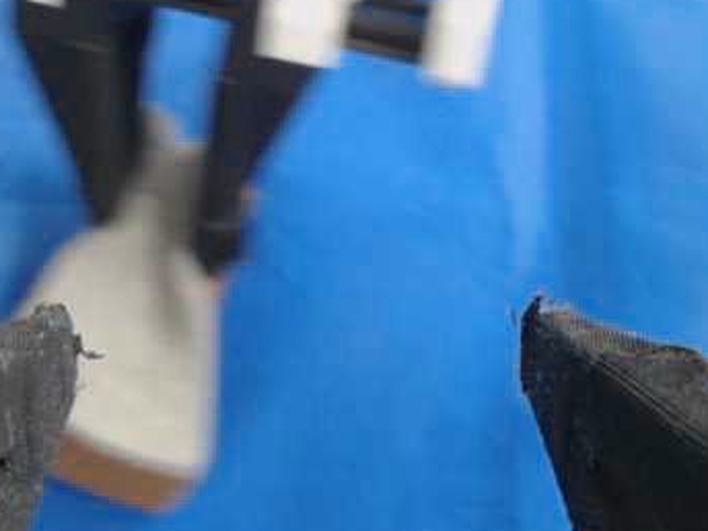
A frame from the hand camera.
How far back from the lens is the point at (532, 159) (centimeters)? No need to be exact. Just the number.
42

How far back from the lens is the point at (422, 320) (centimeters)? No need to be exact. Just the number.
38

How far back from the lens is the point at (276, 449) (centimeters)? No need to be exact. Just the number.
35

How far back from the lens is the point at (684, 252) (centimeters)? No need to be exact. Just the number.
41

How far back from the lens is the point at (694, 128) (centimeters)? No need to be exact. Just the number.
44

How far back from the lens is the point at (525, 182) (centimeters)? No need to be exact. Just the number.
42

